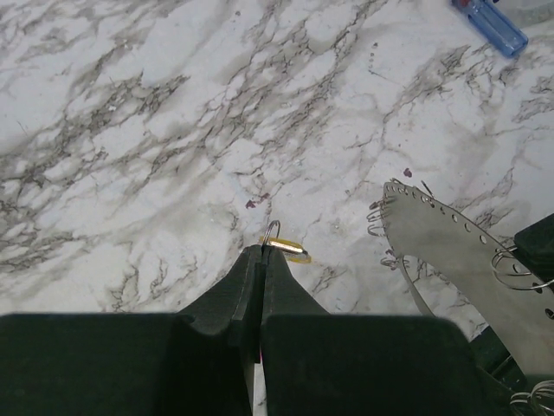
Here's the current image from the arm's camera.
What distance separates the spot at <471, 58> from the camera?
about 35.6 centimeters
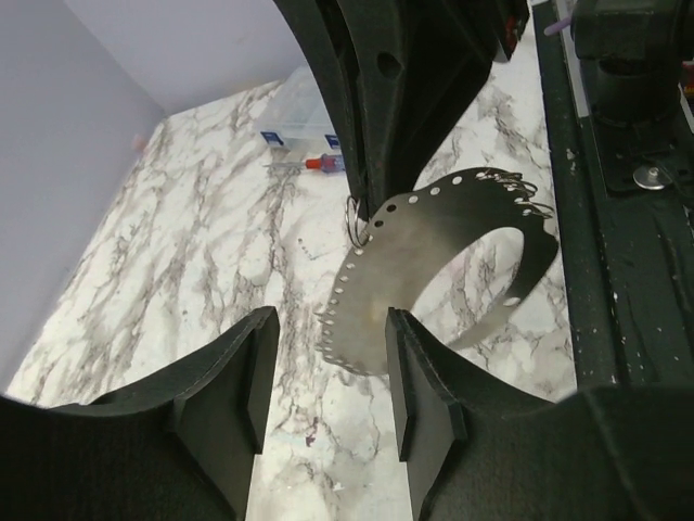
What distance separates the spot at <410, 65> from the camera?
about 14.9 centimeters
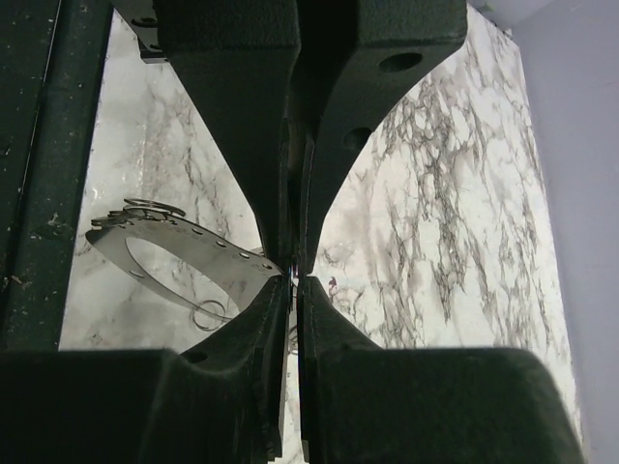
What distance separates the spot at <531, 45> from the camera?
about 74.9 centimeters
